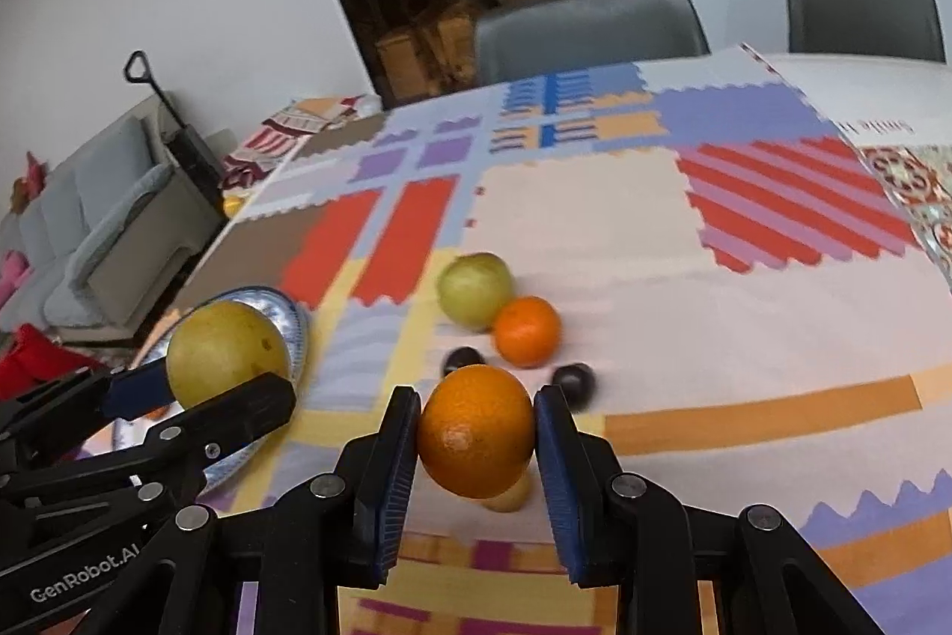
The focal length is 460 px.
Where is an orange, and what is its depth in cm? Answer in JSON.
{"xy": [479, 420], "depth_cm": 10.5}
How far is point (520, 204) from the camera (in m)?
0.405
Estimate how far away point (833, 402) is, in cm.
19.0
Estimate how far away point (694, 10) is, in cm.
58.6
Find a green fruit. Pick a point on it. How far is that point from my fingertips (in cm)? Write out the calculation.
Where the fingertips would meet: at (480, 403), depth ≈ 12.9 cm
Green fruit: at (475, 284), depth ≈ 28.0 cm
Forward = object depth − fingertip depth = 28.0 − 12.9 = 15.1 cm
Right of the fingertips ≈ -0.2 cm
Down from the fingertips ≈ -3.1 cm
Straight-line distance = √(forward² + right² + down²) = √(15.1² + (-0.2)² + (-3.1)²) = 15.4 cm
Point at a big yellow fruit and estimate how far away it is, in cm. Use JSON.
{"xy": [226, 342], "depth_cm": 13.8}
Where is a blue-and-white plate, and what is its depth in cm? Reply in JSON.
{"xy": [272, 302], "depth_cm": 37.7}
